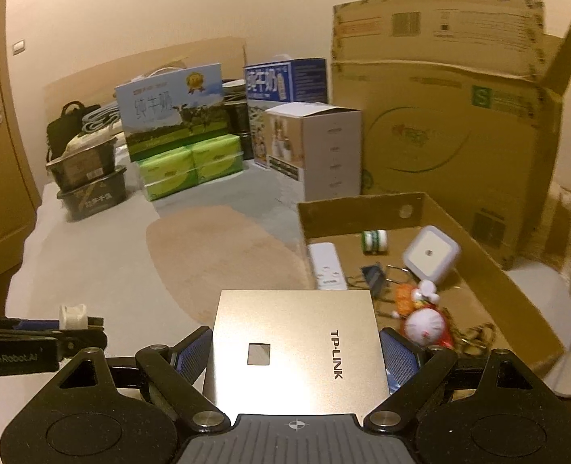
Prompt: From where this photo was taken, how far away is the spot at <327, 265>?
Response: 38.2 cm

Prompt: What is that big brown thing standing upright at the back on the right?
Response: A large cardboard box

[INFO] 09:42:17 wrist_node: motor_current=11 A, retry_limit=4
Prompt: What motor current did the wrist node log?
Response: 11 A

Prompt: Which is at less depth: the green-capped bottle at <375, 241> or the flat silver TP-LINK box at <297, 348>?
Response: The flat silver TP-LINK box

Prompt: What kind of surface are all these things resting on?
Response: A pale tabletop

Prompt: what is distance between the flat silver TP-LINK box at <297, 348> and point <234, 150>
Response: 69.1 cm

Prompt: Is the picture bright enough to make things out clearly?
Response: Yes, it is lit well enough to see most things clearly.

Prompt: Order the cardboard tray at <495, 271> and point <235, 360> by distance to the camera: which is closest?
Response: Point <235, 360>

